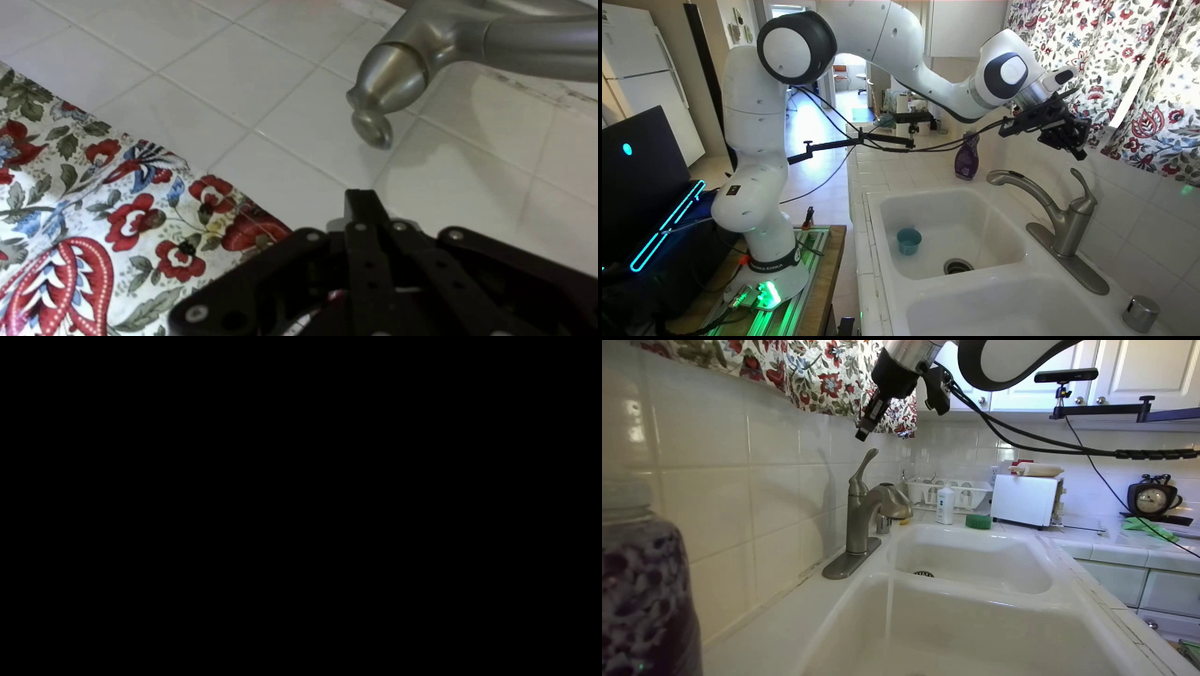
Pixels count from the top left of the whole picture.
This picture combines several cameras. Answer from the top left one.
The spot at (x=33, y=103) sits 21.8 centimeters from the camera.
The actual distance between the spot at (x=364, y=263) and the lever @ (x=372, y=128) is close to 15.9 centimeters.
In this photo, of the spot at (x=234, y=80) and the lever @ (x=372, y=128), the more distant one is the spot at (x=234, y=80).
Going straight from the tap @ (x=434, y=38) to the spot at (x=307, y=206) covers 15.3 centimeters.
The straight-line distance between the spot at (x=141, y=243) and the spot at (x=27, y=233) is 7.9 centimeters.
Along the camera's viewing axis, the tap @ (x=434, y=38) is 24.5 centimeters out.
